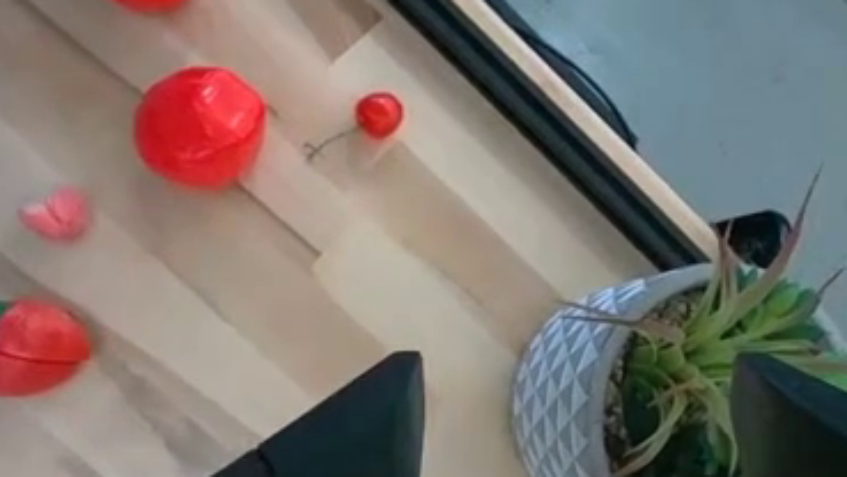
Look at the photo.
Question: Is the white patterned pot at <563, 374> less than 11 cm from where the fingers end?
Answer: Nope.

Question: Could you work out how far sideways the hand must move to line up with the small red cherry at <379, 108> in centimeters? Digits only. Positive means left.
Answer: 8.7

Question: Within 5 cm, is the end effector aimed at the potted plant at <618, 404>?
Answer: Nope.

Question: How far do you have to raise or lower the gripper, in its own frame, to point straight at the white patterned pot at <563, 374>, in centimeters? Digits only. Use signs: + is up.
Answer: -10.7

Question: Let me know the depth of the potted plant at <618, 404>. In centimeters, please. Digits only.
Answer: 29.1

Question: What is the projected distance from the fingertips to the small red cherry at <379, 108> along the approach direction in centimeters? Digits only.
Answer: 29.5

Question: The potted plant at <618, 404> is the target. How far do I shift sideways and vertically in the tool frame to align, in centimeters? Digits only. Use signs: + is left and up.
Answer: [-2.5, -10.1]

